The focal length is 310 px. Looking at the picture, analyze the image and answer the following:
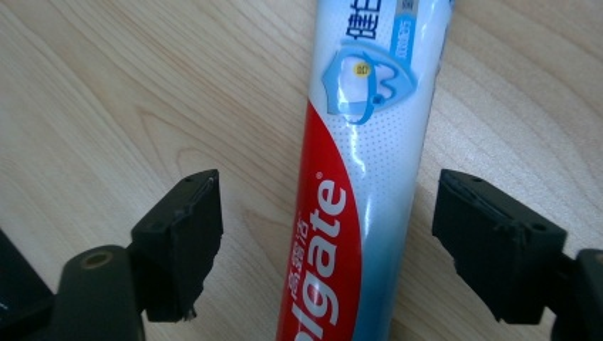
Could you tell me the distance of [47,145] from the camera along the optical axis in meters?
0.161

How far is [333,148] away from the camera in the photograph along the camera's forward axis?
0.103 meters

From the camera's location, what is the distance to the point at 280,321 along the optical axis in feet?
0.340

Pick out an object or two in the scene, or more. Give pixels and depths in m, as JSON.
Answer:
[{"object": "toothpaste tube", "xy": [356, 176], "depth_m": 0.100}]

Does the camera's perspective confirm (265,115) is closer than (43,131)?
Yes

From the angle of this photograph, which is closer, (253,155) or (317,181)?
(317,181)

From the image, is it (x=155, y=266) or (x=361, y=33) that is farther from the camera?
(x=361, y=33)

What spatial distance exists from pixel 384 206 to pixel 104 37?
160mm

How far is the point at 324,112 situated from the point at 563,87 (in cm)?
9.1

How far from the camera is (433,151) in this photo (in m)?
0.124

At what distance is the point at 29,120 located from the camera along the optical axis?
6.46 inches

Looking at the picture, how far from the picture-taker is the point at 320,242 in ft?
0.326

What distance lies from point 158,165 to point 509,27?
0.161 m

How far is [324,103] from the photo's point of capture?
0.107m

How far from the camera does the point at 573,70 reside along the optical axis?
11.4 cm

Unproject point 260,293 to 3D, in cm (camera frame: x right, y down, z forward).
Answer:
(-1.7, 5.4, 13.6)

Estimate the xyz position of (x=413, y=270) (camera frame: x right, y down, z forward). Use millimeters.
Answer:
(45, 40, 124)

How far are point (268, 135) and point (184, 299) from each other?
8.2 cm
